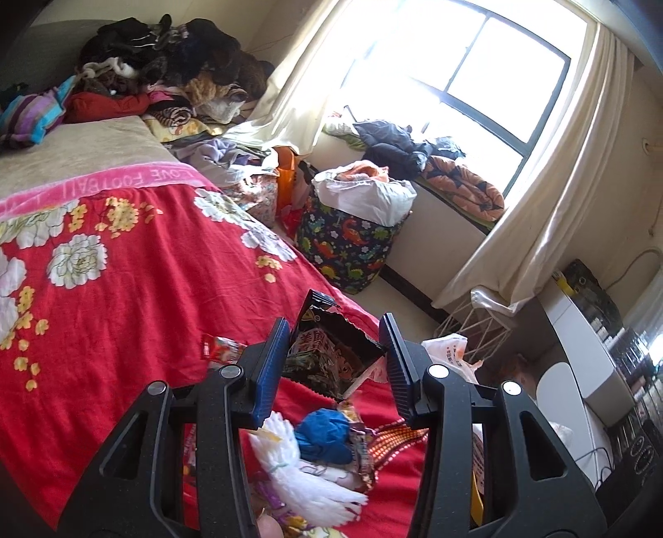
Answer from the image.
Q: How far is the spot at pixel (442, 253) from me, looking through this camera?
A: The depth at the spot at pixel (442, 253) is 1.43 metres.
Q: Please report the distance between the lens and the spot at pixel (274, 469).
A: The estimated depth of the spot at pixel (274, 469) from the camera is 0.15 metres.
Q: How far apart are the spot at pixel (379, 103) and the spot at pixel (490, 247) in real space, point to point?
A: In the real scene, the spot at pixel (379, 103) and the spot at pixel (490, 247) are separated by 1.65 metres, point to point.
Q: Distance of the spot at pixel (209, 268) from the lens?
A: The spot at pixel (209, 268) is at a depth of 0.35 metres.
